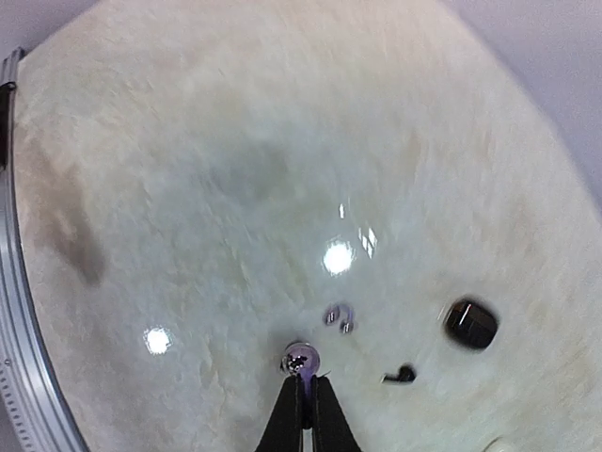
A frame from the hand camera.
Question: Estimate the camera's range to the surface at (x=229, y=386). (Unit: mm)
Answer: 276 mm

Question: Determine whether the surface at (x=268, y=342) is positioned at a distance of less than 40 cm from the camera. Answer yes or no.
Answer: yes

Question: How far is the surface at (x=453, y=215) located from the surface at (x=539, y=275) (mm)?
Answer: 127 mm

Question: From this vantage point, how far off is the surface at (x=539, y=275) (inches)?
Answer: 11.3 in

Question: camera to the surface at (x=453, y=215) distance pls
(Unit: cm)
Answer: 30.6 cm

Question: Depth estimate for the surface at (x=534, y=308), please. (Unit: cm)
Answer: 27.8 cm

